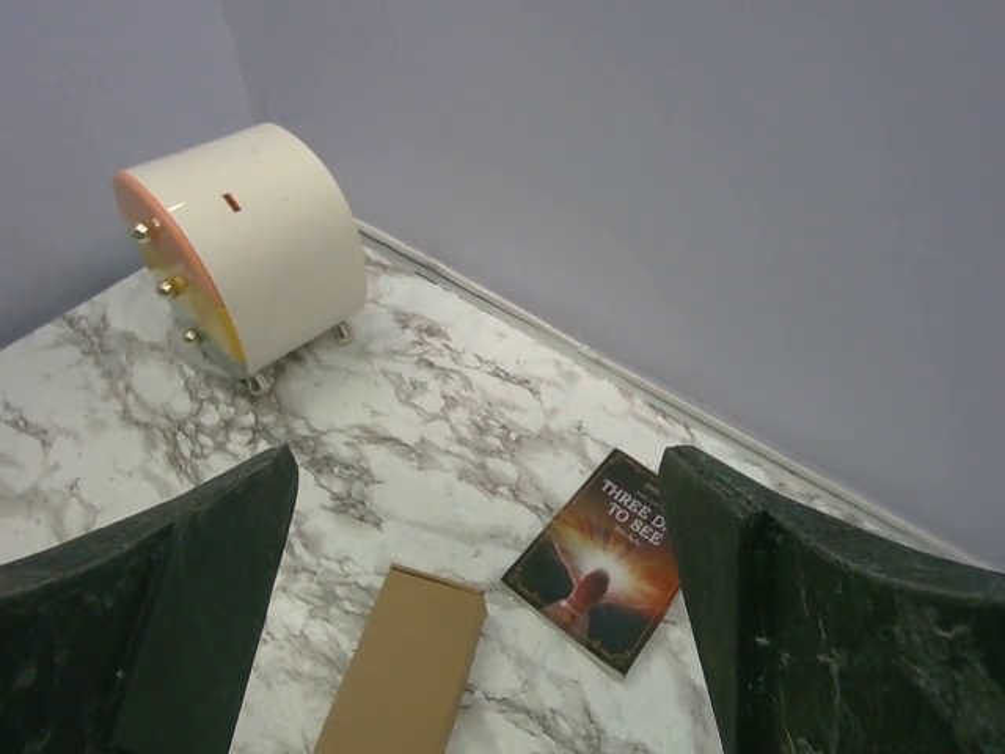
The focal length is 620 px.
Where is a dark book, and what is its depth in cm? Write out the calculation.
Pixel: (599, 574)
Edges: (559, 513), (669, 603)
Size in the image = √((669 − 559)² + (603 − 513)²) = 142 px
Actual size ≈ 14.1 cm
Depth = focal length × actual size ÷ size in the image = 620 × 14.1 ÷ 142 = 61.6 cm
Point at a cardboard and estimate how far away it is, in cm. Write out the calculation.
Pixel: (405, 674)
Edges: (354, 657), (461, 692)
Size in the image = √((461 − 354)² + (692 − 657)²) = 113 px
Actual size ≈ 9.5 cm
Depth = focal length × actual size ÷ size in the image = 620 × 9.5 ÷ 113 = 52.1 cm
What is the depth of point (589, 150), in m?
0.641
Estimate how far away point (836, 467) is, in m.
0.705
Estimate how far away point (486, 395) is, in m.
0.764
